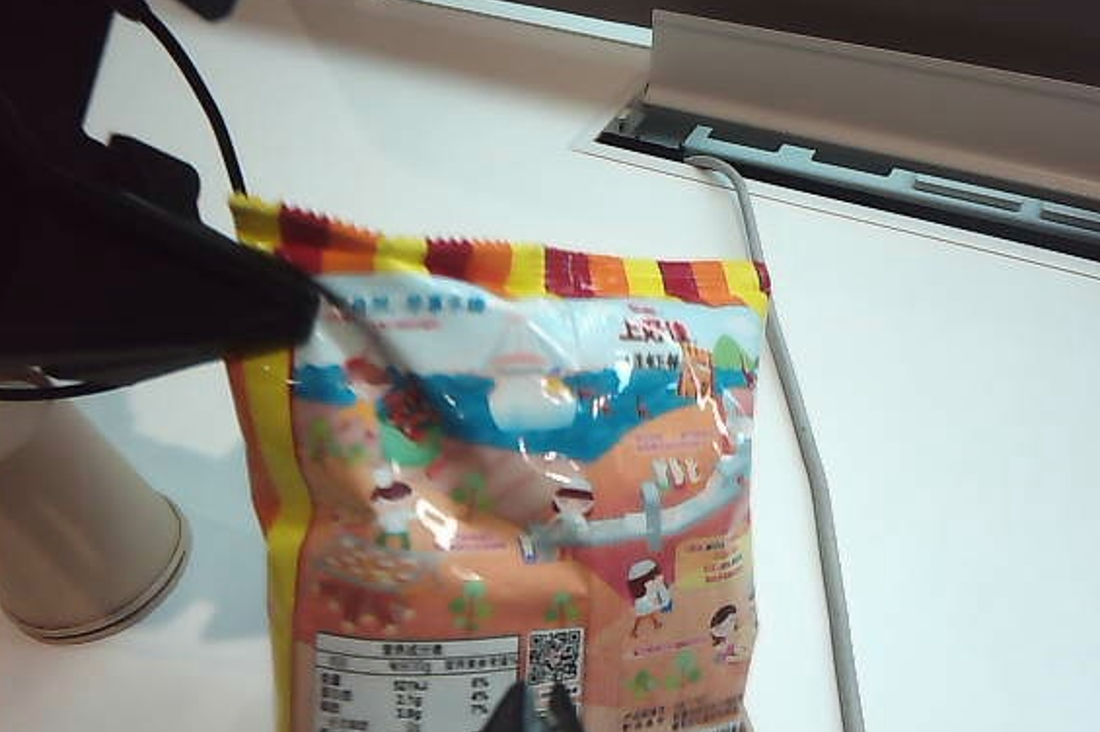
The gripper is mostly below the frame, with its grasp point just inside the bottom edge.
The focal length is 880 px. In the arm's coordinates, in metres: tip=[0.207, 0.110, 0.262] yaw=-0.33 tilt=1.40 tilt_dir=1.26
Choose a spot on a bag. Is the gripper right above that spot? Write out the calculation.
Bag: at (516, 520)
Where the gripper would land: below the picture
Error right in the picture ≈ -0.018 m
Error up in the picture ≈ 0.067 m
Picture right, in the arm's axes = (cos(yaw), sin(yaw)) = (cos(-0.33), sin(-0.33)) = (0.946, -0.324)
Picture up, in the arm's axes = (-sin(yaw), cos(yaw)) = (0.324, 0.946)
Move = error right · picture right + error up · picture up = -0.018 · (0.946, -0.324) + 0.067 · (0.324, 0.946) = (0.005, 0.069) m
New position = tip + move = (0.207, 0.110) + (0.005, 0.069) = (0.212, 0.179) m
Length of the move = √(0.005² + 0.069²) = 0.069 m
Lined up (within 0.02 m)? 0.069 ≥ 0.02, so no
